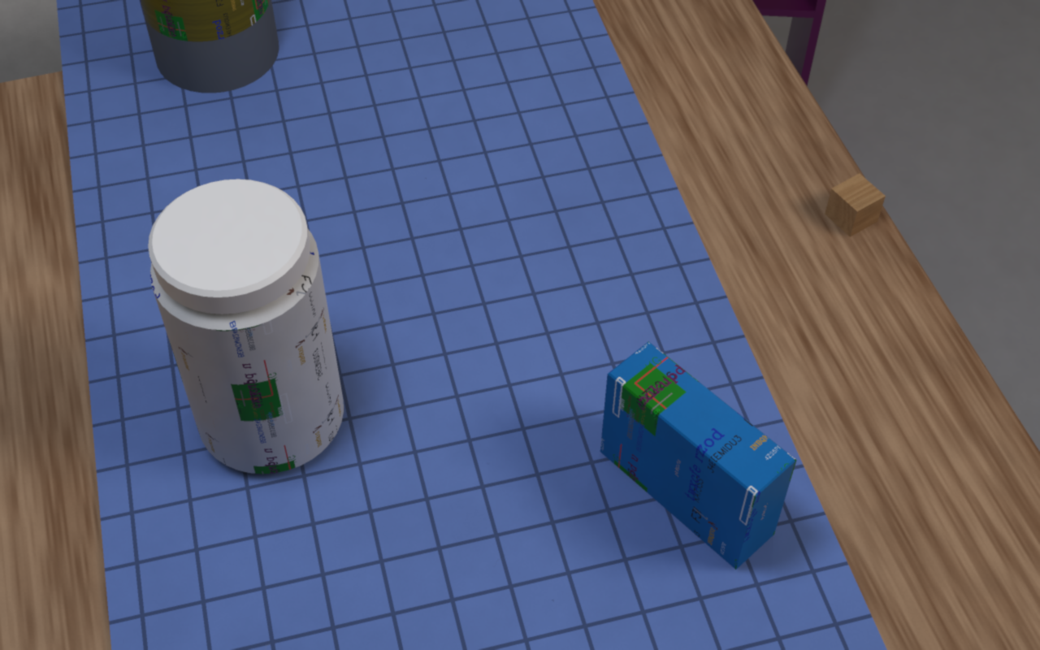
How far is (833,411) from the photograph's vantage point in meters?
0.698

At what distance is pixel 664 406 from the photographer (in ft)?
2.018

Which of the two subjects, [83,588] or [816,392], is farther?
[816,392]

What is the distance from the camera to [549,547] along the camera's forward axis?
64.7 centimetres

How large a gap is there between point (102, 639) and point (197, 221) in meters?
0.195

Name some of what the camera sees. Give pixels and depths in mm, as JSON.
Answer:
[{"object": "jar", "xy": [248, 323], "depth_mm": 575}, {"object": "box", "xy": [695, 454], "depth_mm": 607}]

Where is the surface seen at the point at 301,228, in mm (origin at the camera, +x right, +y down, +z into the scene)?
(-92, -41, 583)

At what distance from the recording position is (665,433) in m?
0.617

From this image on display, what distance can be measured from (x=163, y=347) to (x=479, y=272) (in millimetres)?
171

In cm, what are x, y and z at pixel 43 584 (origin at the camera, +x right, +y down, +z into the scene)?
(-21.9, 11.9, 63.6)

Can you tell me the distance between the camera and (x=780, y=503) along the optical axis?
624mm

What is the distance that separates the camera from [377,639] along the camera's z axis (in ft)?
2.026

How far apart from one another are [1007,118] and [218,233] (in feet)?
6.039

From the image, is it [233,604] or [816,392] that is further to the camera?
[816,392]

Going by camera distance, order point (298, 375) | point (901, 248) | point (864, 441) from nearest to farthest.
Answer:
point (298, 375)
point (864, 441)
point (901, 248)

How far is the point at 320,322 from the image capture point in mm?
614

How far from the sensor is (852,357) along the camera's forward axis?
719mm

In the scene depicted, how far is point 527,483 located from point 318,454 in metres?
0.102
